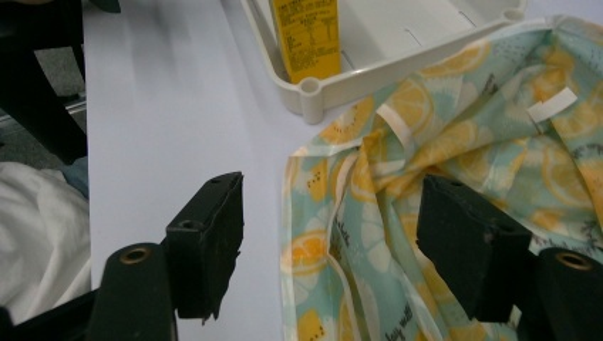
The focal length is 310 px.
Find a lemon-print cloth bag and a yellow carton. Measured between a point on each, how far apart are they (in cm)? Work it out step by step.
Lemon-print cloth bag: pixel (488, 121), depth: about 17.8 cm
Yellow carton: pixel (306, 26), depth: about 20.9 cm
Offset in the image plane: about 12.6 cm
Depth offset = 20.9 - 17.8 = 3.1 cm
Distance = sqrt(offset in the image plane^2 + depth offset^2) = sqrt(12.6^2 + 3.1^2) = 13.0 cm
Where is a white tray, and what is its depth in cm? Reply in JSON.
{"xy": [398, 33], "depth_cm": 28.1}
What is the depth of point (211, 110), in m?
0.27
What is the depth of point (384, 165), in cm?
17.8
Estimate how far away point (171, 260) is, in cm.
6.7
